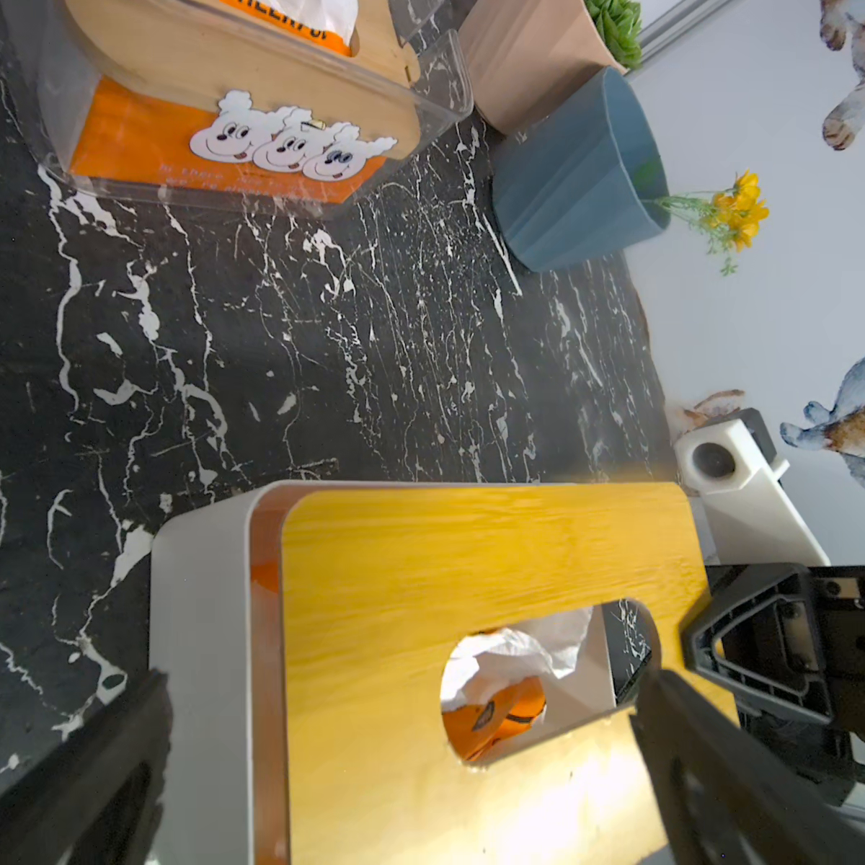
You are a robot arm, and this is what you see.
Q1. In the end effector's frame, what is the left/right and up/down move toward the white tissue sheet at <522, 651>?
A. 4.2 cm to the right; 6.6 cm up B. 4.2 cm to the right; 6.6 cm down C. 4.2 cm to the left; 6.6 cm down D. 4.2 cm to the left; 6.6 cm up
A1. B.

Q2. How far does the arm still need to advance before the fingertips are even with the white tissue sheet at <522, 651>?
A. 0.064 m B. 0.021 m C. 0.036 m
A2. A.

